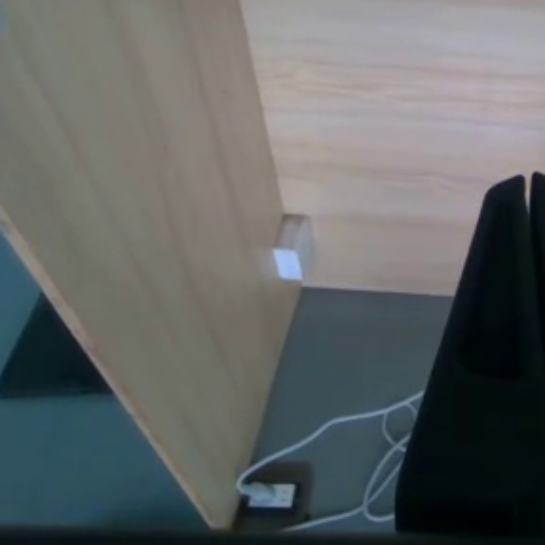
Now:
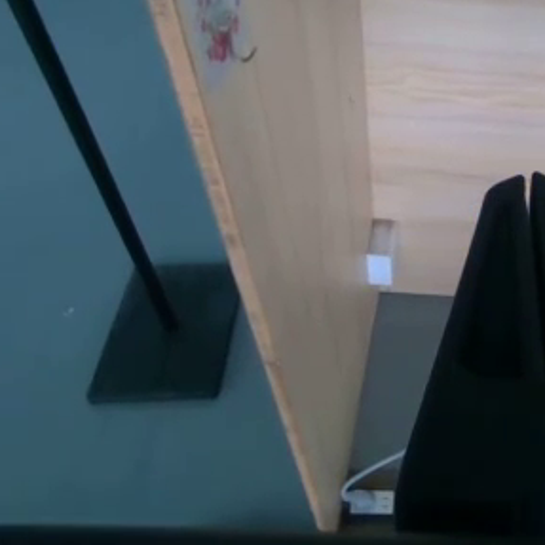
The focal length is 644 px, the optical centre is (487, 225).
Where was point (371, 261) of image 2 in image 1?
[278, 255]
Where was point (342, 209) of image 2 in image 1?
[219, 201]
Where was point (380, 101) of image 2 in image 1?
[273, 96]
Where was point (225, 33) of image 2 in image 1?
out of view
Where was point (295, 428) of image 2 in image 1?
[141, 415]
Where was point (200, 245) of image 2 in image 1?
hidden
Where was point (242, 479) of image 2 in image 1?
[143, 472]
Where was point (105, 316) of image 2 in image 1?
[22, 311]
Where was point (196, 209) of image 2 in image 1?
hidden
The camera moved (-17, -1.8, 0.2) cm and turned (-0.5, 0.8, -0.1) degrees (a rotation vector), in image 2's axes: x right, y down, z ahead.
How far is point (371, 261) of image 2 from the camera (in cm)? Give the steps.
Match in image 1: (278, 255)
Lens distortion: small
Corrected for the turn = (278, 255) rotated by (0.5, -0.8, 0.1) degrees = (268, 249)
Shift in x = 268 − 371 = -103 px
Pixels from centre = 268 − 487 = -219 px
Depth = (focal length × move right − pixels from centre × move ahead) ÷ shift = (644 × (-17) − (-219) × 0.2) ÷ (-103) = (-10948 − (-43.8)) ÷ (-103) = -10904.2 ÷ (-103) = 105.9 cm
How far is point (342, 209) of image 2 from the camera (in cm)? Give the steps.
Match in image 1: (219, 201)
Lens distortion: small
Corrected for the turn = (219, 201) rotated by (0.5, -0.8, 0.1) degrees = (208, 195)
Shift in x = 208 − 342 = -134 px
Pixels from centre = 208 − 487 = -279 px
Depth = (focal length × move right − pixels from centre × move ahead) ÷ shift = (644 × (-17) − (-279) × 0.2) ÷ (-134) = (-10948 − (-55.8)) ÷ (-134) = -10892.2 ÷ (-134) = 81.3 cm
